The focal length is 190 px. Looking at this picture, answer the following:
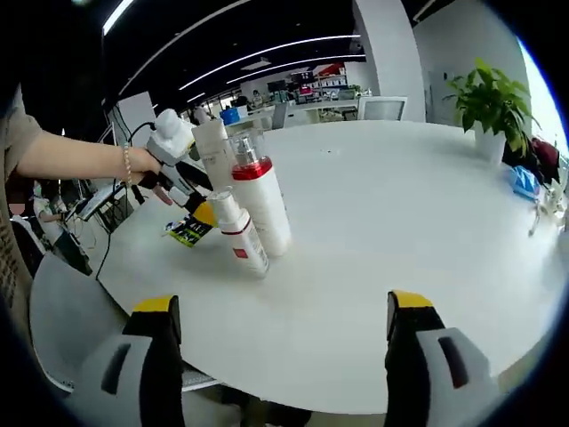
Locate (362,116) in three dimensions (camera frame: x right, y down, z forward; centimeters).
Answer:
(48.4, -58.6, 95.7)

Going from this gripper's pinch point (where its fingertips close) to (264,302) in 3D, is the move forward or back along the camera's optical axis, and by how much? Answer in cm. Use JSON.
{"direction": "forward", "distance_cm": 6.7}

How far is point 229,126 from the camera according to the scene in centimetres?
254.0

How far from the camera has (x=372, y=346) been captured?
0.12 m

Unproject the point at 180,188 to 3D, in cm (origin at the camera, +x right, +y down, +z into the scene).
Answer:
(-15.9, -3.9, 26.0)

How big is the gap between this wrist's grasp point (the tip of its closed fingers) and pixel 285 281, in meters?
0.09

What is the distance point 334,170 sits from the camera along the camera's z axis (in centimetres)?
43.1

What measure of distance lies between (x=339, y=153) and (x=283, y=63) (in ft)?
18.40

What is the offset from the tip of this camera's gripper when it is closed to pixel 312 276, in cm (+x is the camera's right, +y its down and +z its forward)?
(2.4, 1.9, 8.4)

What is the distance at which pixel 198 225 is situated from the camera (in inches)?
14.23

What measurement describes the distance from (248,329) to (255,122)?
3202 mm

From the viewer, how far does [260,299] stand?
0.653 ft

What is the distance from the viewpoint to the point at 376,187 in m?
0.33

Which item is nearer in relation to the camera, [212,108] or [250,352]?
[250,352]

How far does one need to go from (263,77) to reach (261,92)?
506 mm

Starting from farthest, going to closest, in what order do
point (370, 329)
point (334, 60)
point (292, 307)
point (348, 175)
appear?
point (334, 60)
point (348, 175)
point (292, 307)
point (370, 329)

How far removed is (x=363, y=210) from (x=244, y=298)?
0.22 metres

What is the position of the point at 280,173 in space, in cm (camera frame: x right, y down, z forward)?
(-0.6, -10.3, 48.2)

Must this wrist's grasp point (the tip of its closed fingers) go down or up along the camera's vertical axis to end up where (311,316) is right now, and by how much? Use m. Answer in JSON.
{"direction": "down", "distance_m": 0.050}

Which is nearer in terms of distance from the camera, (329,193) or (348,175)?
(329,193)

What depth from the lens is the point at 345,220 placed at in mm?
280

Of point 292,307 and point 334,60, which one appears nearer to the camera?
point 292,307

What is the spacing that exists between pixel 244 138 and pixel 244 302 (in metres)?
0.18

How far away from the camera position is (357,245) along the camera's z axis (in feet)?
0.76

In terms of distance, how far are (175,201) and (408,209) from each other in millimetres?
380

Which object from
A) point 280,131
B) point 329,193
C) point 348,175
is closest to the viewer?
point 329,193

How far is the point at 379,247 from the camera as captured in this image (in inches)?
8.58
